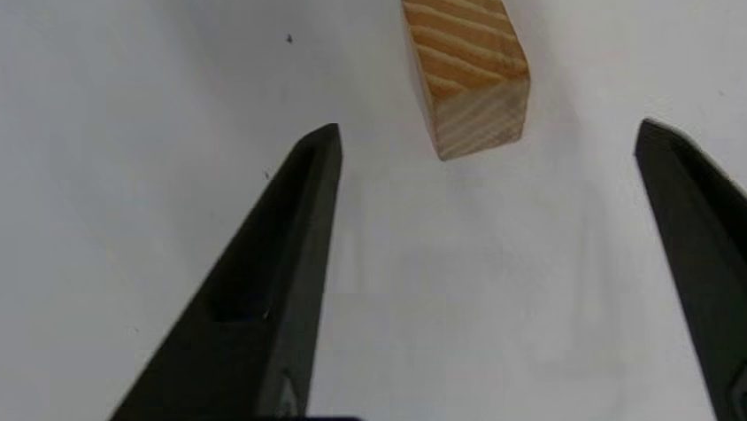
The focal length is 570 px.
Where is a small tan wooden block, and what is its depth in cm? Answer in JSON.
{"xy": [465, 66], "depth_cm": 13.4}
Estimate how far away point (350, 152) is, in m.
0.160
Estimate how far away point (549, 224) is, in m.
0.180
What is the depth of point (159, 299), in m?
0.162
